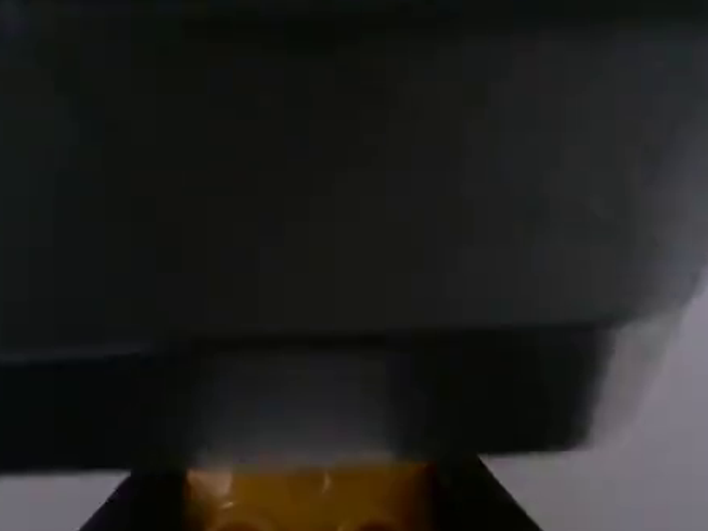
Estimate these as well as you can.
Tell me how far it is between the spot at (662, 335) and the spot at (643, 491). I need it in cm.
approximately 3cm
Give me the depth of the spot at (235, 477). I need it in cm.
approximately 8cm
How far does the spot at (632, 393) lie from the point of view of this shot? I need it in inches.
approximately 6in
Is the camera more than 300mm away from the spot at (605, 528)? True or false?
false
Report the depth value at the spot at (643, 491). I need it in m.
approximately 0.14m
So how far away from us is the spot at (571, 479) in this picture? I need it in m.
approximately 0.14m
